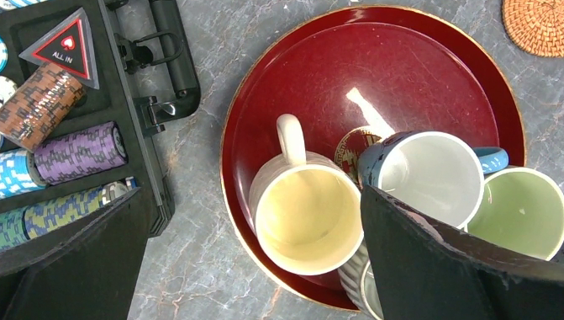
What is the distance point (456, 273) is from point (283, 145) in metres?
0.230

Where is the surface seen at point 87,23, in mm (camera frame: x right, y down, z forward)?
(-170, -120, 302)

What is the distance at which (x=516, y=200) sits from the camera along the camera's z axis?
0.349 meters

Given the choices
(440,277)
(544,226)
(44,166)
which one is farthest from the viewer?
(544,226)

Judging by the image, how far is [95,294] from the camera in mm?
95

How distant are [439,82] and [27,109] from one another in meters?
0.380

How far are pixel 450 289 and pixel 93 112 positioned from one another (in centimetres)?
31.2

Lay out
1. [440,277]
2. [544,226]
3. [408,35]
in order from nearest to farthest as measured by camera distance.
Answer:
[440,277] < [544,226] < [408,35]

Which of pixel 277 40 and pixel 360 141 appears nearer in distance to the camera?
pixel 277 40

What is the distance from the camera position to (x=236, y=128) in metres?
0.365

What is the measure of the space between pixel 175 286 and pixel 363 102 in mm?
275

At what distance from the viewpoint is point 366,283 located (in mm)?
315

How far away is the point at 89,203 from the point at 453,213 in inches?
11.80

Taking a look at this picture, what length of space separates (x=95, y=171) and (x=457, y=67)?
14.44 inches

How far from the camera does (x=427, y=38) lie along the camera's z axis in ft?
1.231

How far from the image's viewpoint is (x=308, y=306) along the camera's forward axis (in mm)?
396

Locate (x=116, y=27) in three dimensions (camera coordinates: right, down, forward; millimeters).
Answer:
(-150, -119, 314)

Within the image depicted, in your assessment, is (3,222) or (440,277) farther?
(3,222)

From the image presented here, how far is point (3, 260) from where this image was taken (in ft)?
0.245

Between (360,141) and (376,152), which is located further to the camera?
(360,141)

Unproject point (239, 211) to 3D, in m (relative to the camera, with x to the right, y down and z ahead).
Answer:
(-0.044, 0.052, 0.367)

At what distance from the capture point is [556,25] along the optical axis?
1.259 ft

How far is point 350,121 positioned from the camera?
14.87 inches
